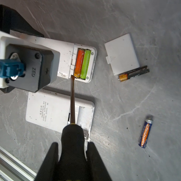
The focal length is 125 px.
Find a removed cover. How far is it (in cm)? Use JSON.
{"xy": [122, 54], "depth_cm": 19.1}
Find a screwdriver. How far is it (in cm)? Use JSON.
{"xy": [73, 136], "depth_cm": 8.6}
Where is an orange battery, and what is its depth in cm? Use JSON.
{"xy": [79, 63], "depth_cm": 19.8}
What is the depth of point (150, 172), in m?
0.196
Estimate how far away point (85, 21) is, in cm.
20.8
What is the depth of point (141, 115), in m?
0.194
